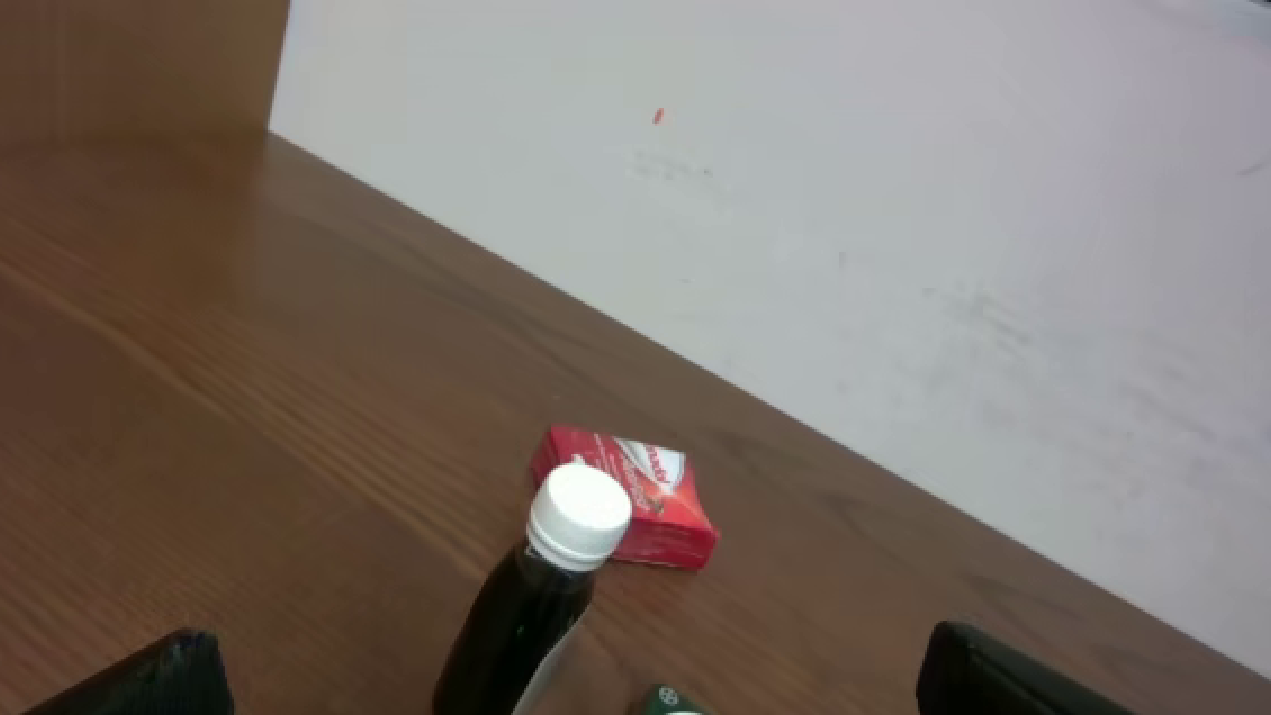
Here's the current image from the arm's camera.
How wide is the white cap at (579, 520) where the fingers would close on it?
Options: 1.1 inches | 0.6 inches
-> 1.1 inches
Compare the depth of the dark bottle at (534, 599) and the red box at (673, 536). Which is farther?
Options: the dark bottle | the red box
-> the red box
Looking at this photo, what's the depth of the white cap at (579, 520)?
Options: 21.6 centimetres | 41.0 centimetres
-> 21.6 centimetres
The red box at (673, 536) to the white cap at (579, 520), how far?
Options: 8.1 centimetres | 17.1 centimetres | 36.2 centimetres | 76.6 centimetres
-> 17.1 centimetres
